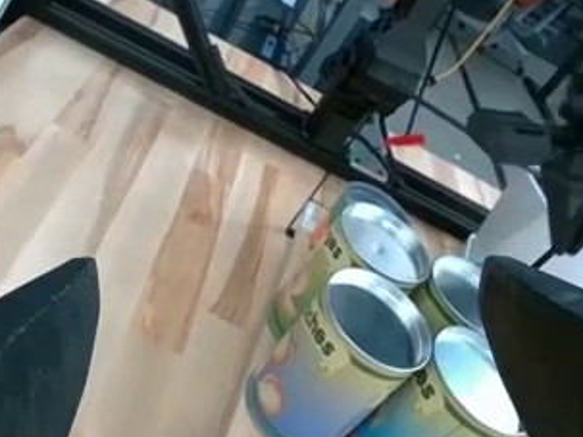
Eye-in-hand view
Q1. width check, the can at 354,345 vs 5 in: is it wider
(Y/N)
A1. N.

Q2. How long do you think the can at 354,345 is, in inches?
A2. 4.5 in.

